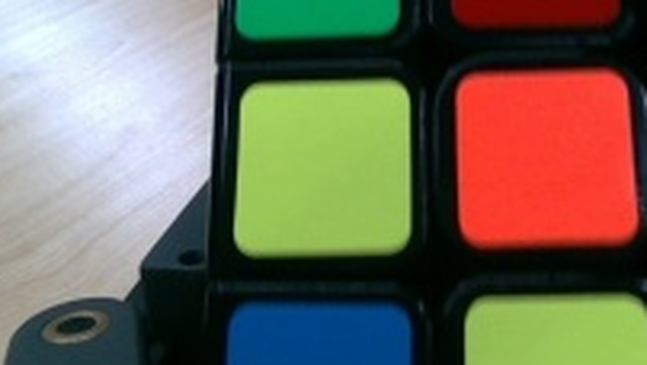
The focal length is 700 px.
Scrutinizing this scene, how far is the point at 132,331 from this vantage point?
7.7cm

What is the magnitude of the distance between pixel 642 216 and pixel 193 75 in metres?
0.25

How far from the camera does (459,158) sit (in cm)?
6.9

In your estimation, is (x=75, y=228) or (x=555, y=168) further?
(x=75, y=228)

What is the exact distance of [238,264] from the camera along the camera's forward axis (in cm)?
7.3

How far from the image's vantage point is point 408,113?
7.1 cm

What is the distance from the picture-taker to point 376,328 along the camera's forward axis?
69mm

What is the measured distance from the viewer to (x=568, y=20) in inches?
2.72

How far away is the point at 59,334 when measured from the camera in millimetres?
79

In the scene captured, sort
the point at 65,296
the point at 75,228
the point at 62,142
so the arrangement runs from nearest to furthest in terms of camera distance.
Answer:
the point at 65,296
the point at 75,228
the point at 62,142

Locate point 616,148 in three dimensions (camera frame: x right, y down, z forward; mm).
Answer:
(29, -3, 65)

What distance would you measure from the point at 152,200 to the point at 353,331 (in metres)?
0.18

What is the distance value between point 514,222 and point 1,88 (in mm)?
293

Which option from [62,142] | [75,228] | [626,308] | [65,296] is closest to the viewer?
[626,308]

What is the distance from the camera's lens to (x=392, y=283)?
70 millimetres

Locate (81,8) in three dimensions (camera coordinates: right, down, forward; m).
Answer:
(-0.114, -0.084, 0.355)

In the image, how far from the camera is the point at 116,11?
345 millimetres

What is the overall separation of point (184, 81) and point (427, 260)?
0.774 ft

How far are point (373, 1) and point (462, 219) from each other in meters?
0.03

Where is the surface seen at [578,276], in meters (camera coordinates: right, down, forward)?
(0.025, 0.009, 0.066)
